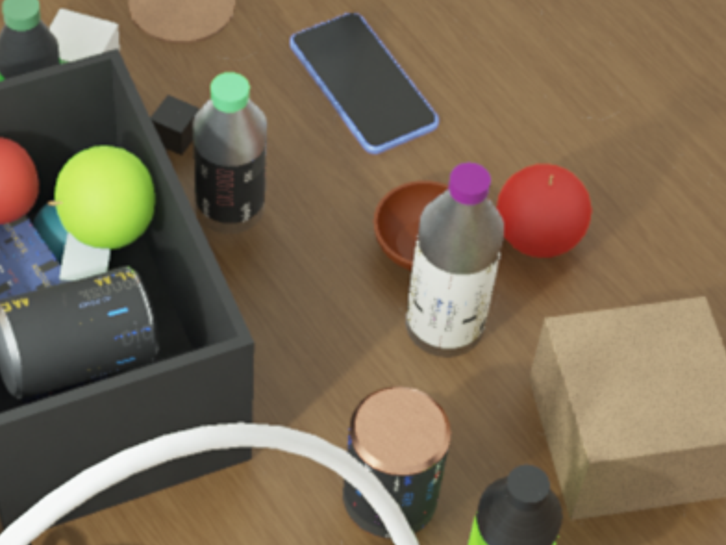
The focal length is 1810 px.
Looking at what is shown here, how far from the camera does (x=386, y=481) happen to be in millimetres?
1317

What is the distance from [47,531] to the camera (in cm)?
137.9

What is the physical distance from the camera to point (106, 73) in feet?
4.740

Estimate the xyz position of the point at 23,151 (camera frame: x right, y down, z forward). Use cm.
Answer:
(-27.0, -9.6, 142.7)

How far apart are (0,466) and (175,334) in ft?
0.808

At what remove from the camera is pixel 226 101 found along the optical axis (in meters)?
1.432

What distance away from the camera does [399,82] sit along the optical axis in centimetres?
165.0

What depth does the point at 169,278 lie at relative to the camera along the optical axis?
58.34 inches

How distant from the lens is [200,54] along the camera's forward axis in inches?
65.62

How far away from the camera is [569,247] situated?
152.4 cm

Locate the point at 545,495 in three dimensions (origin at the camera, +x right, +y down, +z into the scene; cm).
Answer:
(12.6, 15.5, 126.3)
